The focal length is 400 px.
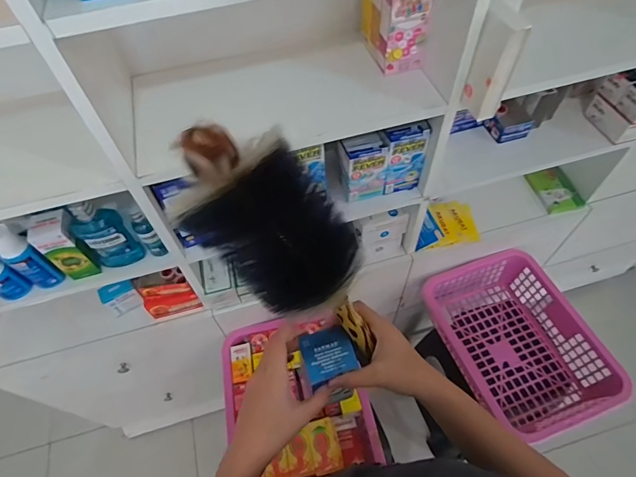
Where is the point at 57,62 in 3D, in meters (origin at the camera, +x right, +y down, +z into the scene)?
(-0.267, -0.180, 0.404)

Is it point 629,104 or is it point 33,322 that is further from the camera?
point 33,322

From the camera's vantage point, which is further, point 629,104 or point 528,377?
point 528,377

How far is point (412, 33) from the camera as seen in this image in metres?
0.61

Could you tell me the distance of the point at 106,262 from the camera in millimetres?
712

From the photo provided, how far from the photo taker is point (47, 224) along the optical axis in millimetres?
619

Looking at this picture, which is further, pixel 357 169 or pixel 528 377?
pixel 528 377

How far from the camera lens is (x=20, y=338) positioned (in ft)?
2.95

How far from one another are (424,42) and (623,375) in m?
0.80

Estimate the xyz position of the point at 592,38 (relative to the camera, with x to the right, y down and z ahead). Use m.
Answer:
(0.580, -0.423, 0.853)

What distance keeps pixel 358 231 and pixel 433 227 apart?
0.639 feet

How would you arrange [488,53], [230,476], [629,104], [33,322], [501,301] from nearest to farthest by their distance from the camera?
[230,476] < [488,53] < [629,104] < [33,322] < [501,301]

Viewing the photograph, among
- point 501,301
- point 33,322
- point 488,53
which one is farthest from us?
point 501,301

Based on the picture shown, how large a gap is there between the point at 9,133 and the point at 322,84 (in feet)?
1.70

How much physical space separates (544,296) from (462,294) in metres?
0.20

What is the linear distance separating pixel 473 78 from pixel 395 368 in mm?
415

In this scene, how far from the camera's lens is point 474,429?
17.03 inches

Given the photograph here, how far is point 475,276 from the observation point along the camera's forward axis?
1098 millimetres

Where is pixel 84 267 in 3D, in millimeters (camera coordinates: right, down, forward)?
(-404, 50, 684)

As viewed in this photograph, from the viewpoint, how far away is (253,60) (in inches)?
29.72

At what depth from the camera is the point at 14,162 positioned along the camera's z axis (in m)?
0.61

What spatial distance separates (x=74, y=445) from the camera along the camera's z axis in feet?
4.66

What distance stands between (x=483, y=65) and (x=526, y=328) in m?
0.79
